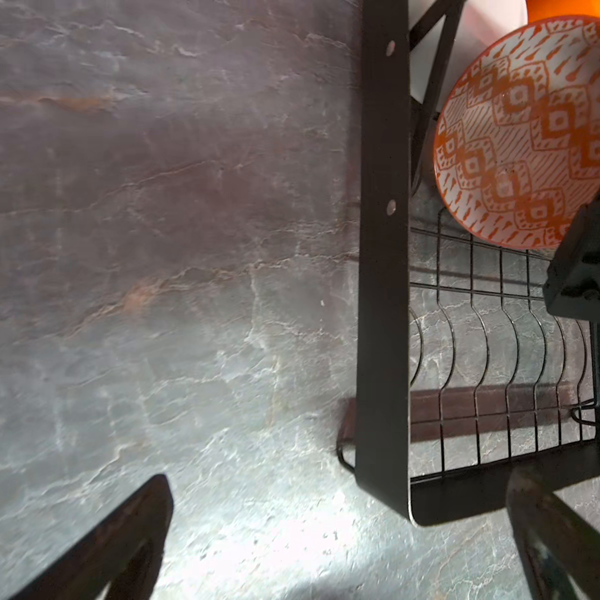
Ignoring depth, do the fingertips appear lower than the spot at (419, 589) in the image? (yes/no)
no
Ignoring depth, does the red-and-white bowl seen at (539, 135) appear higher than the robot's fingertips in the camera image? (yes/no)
yes
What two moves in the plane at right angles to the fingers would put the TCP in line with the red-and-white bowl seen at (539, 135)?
right: 13.9 cm / up: 7.7 cm
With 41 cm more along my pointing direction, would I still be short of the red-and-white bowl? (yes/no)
no
